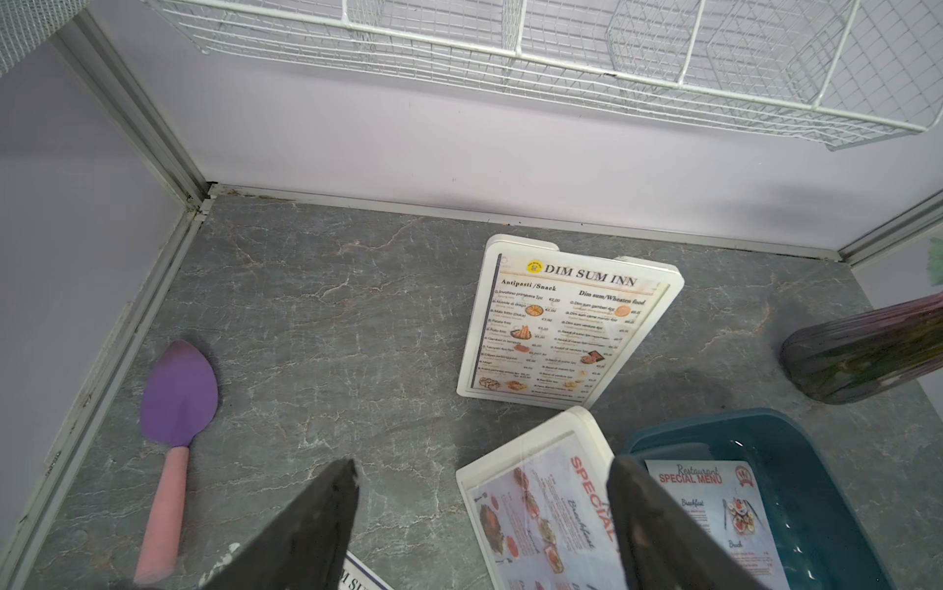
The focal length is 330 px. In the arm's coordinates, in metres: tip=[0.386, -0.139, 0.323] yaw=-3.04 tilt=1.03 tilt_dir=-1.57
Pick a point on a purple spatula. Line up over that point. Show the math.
Purple spatula: at (181, 396)
Spot straight below the gripper: (429, 502)
Error right in the image ≈ -0.276 m
Error up in the image ≈ 0.092 m
Image right, in the arm's axes = (cos(yaw), sin(yaw)) = (cos(-3.04), sin(-3.04)) = (-0.995, -0.101)
Image up, in the arm's axes = (-sin(yaw), cos(yaw)) = (0.101, -0.995)
Move = error right * image right + error up * image up = -0.276 * (-0.995, -0.101) + 0.092 * (0.101, -0.995) = (0.284, -0.064) m
Target = tip + move = (0.386, -0.139) + (0.284, -0.064) = (0.670, -0.203) m
Length of the move = sqrt(0.284^2 + (-0.064)^2) = 0.291 m
Lined up before moving (within 0.02 m)? 0.291 >= 0.02, so no
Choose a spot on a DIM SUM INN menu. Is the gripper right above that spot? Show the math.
DIM SUM INN menu: at (565, 314)
Spot straight below the gripper: (429, 502)
Error right in the image ≈ 0.109 m
Error up in the image ≈ 0.138 m
Image right, in the arm's axes = (cos(yaw), sin(yaw)) = (cos(-3.04), sin(-3.04)) = (-0.995, -0.101)
Image up, in the arm's axes = (-sin(yaw), cos(yaw)) = (0.101, -0.995)
Move = error right * image right + error up * image up = 0.109 * (-0.995, -0.101) + 0.138 * (0.101, -0.995) = (-0.095, -0.148) m
Target = tip + move = (0.386, -0.139) + (-0.095, -0.148) = (0.291, -0.287) m
Length of the move = sqrt((-0.095)^2 + (-0.148)^2) = 0.176 m
Lined up (within 0.02 m)? 0.176 >= 0.02, so no
